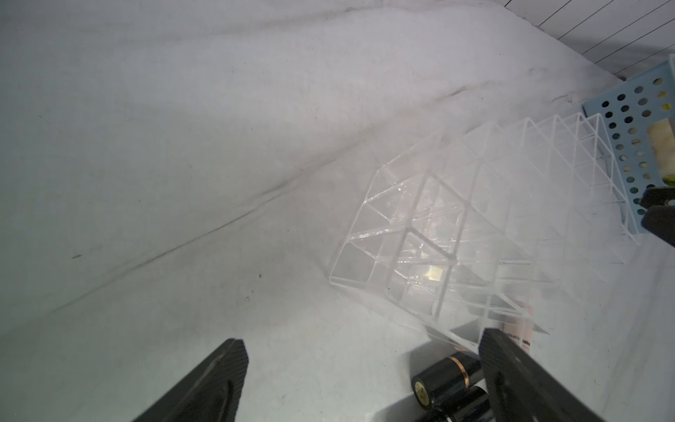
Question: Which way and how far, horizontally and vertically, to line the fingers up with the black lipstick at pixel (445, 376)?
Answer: right: 6.2 centimeters, down: 7.0 centimeters

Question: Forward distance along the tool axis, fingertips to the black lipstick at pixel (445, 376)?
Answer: 3.0 centimeters

